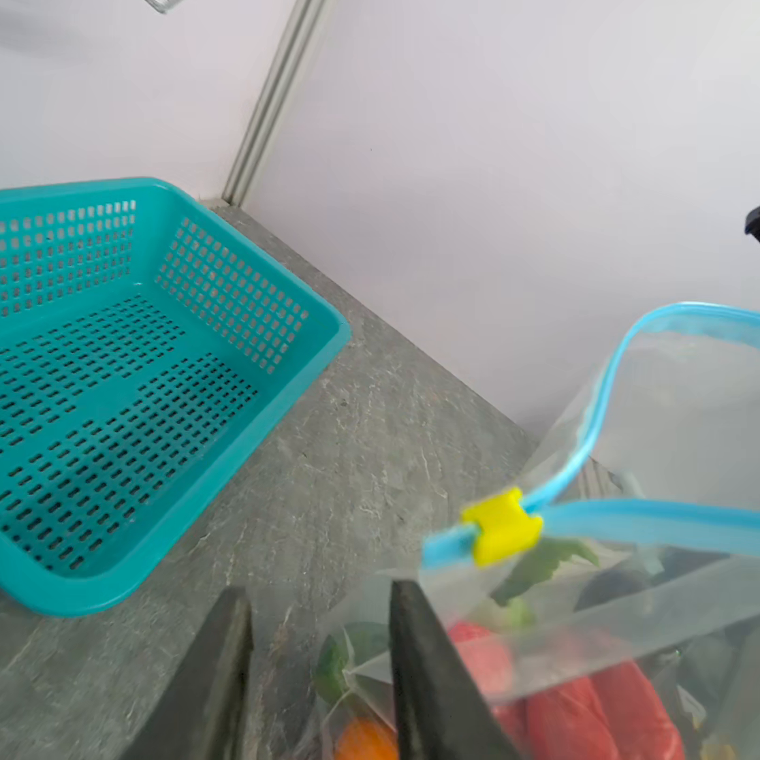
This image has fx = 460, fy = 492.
Do we move right or left to line up with the teal perforated basket at column 48, row 353?
A. left
B. right
A. left
how far ahead of the gripper tips is the teal perforated basket at column 48, row 353 along its axis
A. 7.7 inches
B. 11.4 inches
B. 11.4 inches
